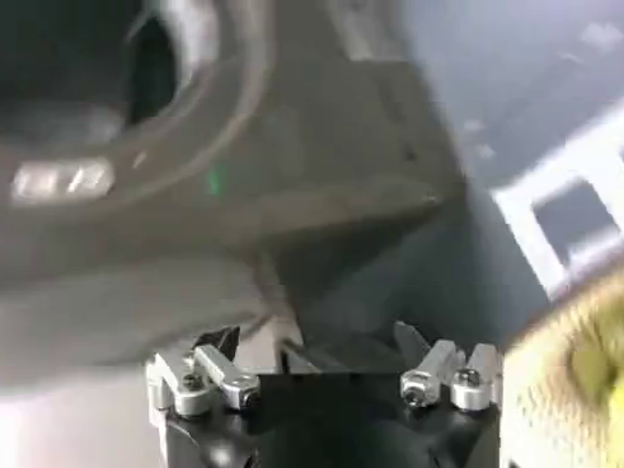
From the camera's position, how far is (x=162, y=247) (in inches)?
17.07

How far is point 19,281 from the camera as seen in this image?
36.2 centimetres

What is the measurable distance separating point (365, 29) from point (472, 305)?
21.37 inches

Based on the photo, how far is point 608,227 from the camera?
0.55 m

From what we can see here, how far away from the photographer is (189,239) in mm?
456

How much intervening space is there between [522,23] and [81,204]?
63.9cm

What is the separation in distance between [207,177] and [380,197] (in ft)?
0.89

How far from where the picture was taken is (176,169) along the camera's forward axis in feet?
1.48

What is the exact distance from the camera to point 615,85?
525 mm

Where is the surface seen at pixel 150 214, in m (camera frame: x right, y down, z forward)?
(-0.168, -0.020, 0.432)

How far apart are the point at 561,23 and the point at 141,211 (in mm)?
594

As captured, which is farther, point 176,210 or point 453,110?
point 453,110

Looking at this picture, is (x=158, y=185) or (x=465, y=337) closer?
(x=158, y=185)

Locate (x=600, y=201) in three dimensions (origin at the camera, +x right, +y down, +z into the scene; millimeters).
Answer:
(376, -42, 553)

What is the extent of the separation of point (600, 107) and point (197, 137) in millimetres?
505

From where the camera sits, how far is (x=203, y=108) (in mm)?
479

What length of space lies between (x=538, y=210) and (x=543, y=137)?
10.5 cm

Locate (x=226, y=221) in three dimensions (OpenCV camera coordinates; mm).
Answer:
(-100, -14, 488)

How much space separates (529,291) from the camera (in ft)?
2.13

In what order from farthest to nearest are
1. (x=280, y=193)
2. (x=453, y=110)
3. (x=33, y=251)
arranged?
(x=453, y=110), (x=280, y=193), (x=33, y=251)

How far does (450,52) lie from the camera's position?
743 millimetres

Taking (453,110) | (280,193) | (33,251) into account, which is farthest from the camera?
(453,110)

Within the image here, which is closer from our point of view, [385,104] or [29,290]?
[29,290]
